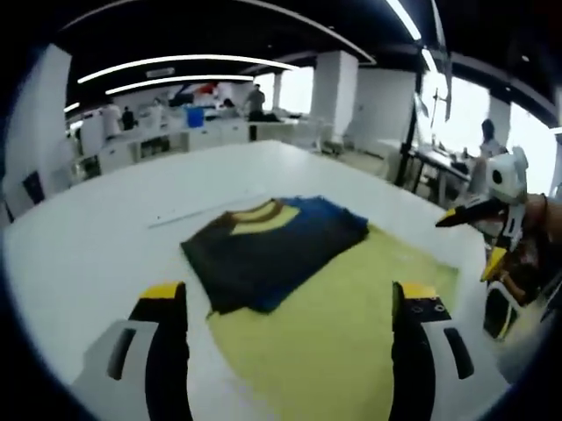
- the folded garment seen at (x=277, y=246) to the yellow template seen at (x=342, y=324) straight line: 0.16m
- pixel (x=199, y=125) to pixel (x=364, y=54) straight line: 3.95m
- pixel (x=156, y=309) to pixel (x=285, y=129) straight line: 3.04m
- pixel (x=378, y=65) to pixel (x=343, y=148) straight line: 2.84m
